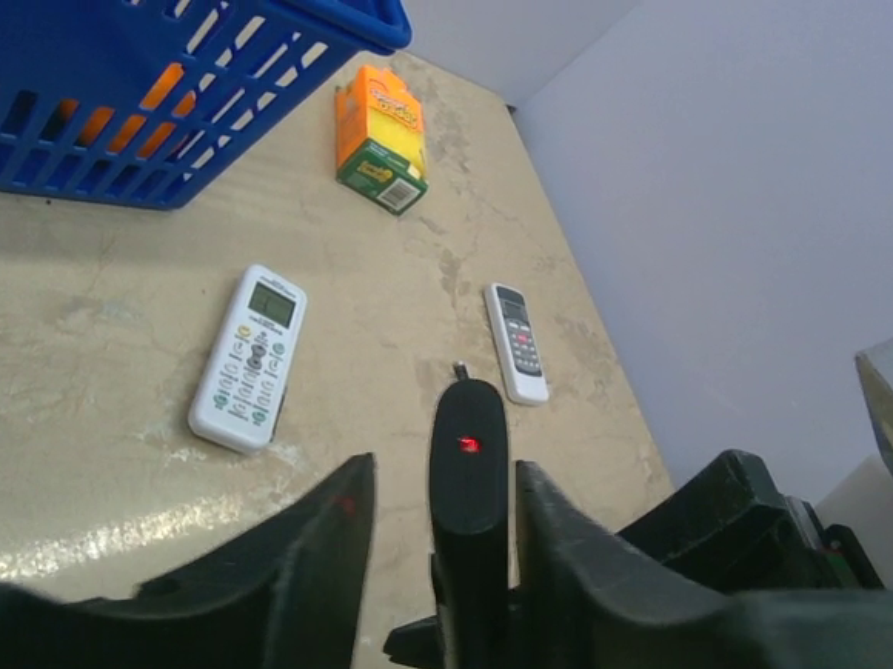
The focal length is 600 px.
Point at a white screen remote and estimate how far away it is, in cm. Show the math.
Position in the image: (236, 408)
Edges: (214, 345), (289, 373)
Span in pixels = sqrt((289 - 214)^2 + (373 - 345)^2) = 80 px
Physical span ≈ 4.9 cm
Distance = focal length * physical span / span in pixels = 600 * 4.9 / 80 = 36.8 cm
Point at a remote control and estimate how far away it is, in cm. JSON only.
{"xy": [525, 385], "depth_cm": 60.3}
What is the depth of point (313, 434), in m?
0.417
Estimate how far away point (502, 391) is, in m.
0.595
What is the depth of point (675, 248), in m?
0.798
